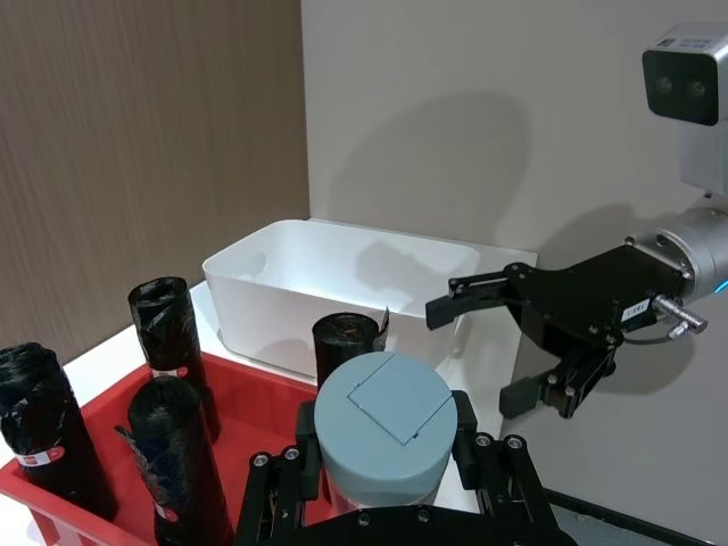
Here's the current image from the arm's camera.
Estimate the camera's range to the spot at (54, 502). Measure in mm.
285 millimetres
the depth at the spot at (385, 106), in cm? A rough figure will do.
85 centimetres
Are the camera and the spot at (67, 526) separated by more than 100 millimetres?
yep
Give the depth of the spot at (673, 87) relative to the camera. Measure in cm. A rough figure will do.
23 centimetres
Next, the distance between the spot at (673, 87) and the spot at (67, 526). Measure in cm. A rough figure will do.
43 centimetres
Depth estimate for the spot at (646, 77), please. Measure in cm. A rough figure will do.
24 centimetres
